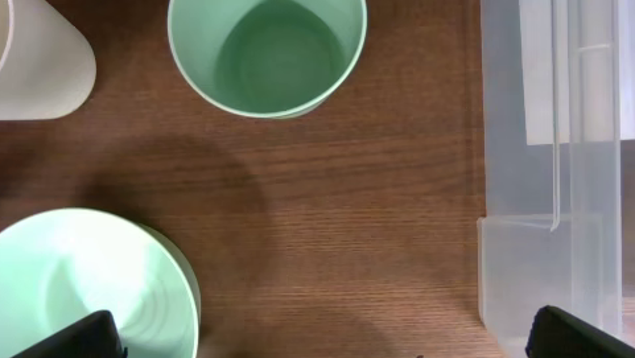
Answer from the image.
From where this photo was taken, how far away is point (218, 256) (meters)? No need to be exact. The camera is 0.26 m from point (218, 256).
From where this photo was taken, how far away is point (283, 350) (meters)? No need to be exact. The camera is 0.26 m from point (283, 350).
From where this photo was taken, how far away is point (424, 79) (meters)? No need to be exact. The camera is 0.25 m from point (424, 79).
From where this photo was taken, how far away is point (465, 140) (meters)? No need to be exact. The camera is 0.25 m from point (465, 140).
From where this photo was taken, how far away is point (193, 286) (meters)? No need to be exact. The camera is 0.23 m from point (193, 286).
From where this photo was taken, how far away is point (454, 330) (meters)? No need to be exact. The camera is 0.25 m from point (454, 330).
